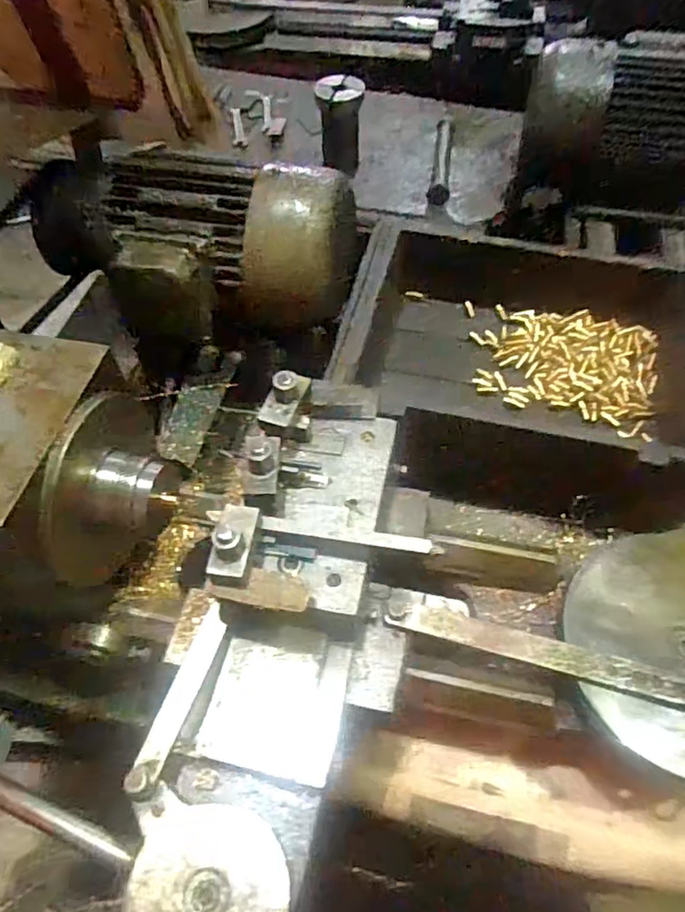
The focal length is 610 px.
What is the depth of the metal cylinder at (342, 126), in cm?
84.6
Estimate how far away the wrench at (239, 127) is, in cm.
95.5
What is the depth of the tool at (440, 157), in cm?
86.8
